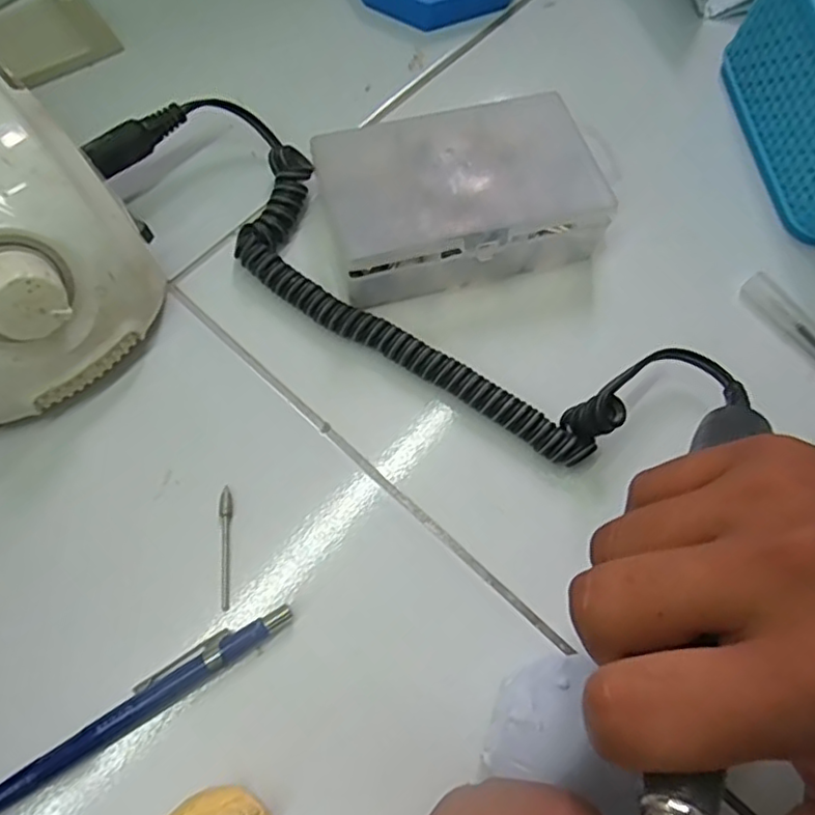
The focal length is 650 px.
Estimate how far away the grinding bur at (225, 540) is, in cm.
24.4
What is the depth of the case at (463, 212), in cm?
28.5
